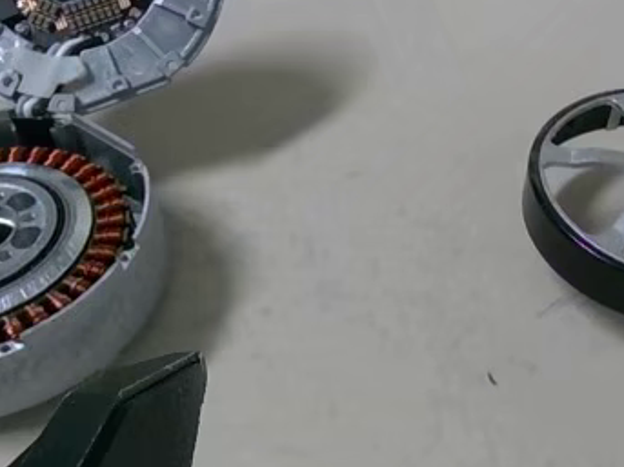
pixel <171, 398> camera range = 89 mm
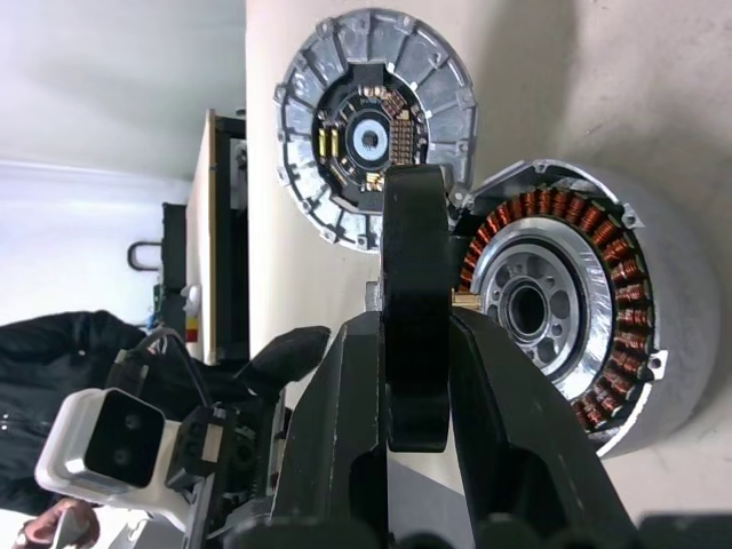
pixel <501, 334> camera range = 83 mm
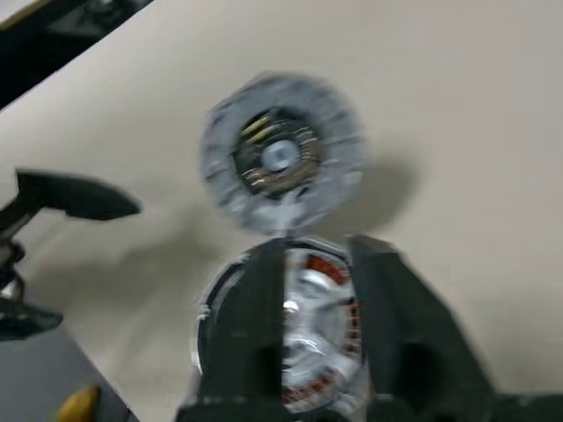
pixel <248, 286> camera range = 77 mm
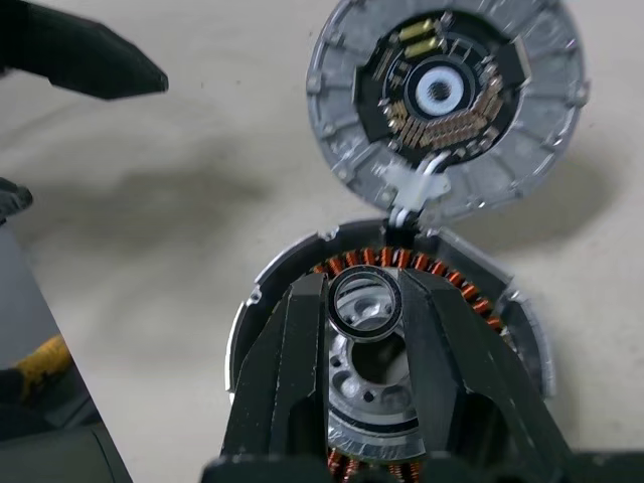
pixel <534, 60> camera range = 132 mm
